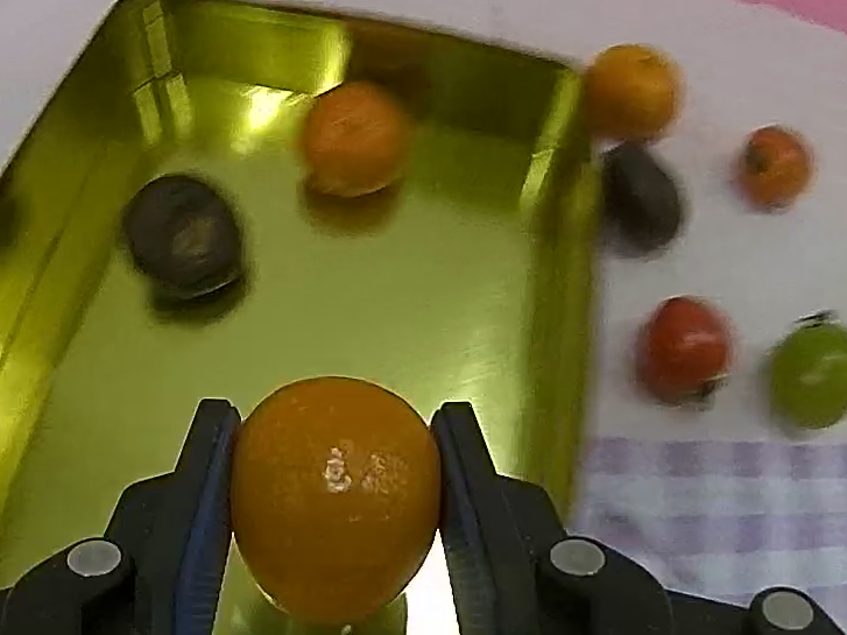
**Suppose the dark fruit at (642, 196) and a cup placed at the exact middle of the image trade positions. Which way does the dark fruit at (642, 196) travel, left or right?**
Left

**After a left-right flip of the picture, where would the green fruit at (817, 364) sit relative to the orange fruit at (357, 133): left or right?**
Left

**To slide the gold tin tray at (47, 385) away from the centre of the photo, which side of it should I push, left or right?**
Right

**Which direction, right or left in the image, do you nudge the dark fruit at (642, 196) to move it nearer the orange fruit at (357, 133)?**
Left

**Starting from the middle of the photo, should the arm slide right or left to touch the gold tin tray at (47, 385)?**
Left

